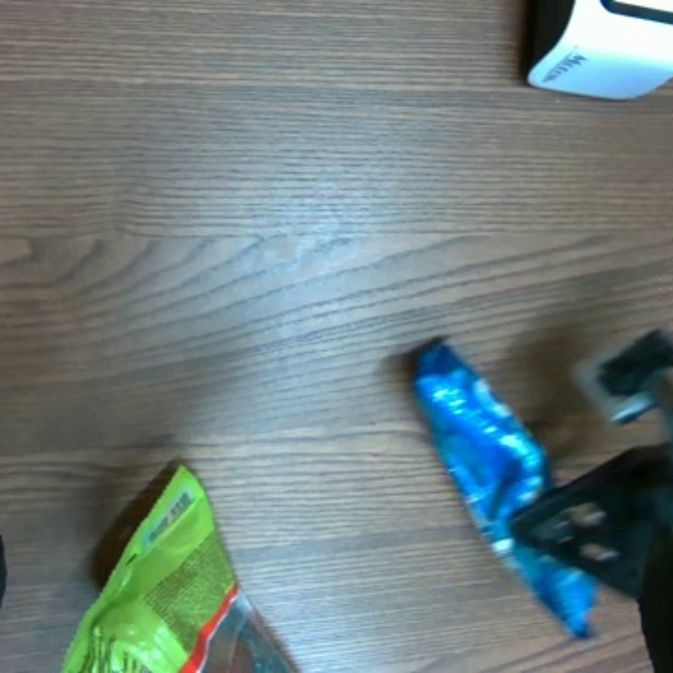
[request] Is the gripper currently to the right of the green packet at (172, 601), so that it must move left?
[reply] Yes.
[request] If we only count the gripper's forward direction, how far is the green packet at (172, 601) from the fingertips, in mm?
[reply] Approximately 150mm.
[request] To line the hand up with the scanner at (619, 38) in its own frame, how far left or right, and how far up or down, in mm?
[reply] 174mm to the right, then 75mm up.
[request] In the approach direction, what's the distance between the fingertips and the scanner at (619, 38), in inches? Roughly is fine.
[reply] Approximately 12in.
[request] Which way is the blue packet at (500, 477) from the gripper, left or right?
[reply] Right.
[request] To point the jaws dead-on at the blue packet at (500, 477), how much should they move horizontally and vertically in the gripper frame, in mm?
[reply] 113mm to the right, then 168mm down.
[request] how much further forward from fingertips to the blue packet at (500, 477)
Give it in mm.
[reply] Approximately 225mm.
